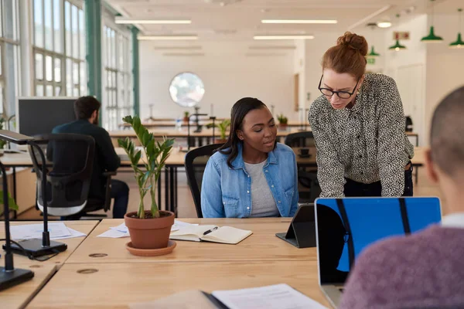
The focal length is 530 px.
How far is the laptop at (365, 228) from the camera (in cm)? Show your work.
Edge pixels: (314, 216), (442, 216)
Physical size ≈ 32.7 cm
Size in pixels = 442 − 314 = 128 px
Depth = focal length × physical size / size in pixels = 530 × 32.7 / 128 = 135.4 cm
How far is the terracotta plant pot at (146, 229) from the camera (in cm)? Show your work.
Edge pixels: (124, 219), (174, 219)
Physical size ≈ 15.3 cm
Size in pixels = 174 − 124 = 50 px
Depth = focal length × physical size / size in pixels = 530 × 15.3 / 50 = 162.2 cm
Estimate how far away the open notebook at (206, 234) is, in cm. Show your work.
Edge pixels: (174, 231), (248, 237)
Physical size ≈ 25.2 cm
Size in pixels = √((248 − 174)² + (237 − 231)²) = 74 px
Depth = focal length × physical size / size in pixels = 530 × 25.2 / 74 = 180.5 cm
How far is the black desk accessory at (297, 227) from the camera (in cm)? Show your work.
Edge pixels: (301, 204), (301, 248)
Physical size ≈ 14.2 cm
Size in pixels = 248 − 204 = 44 px
Depth = focal length × physical size / size in pixels = 530 × 14.2 / 44 = 171.0 cm
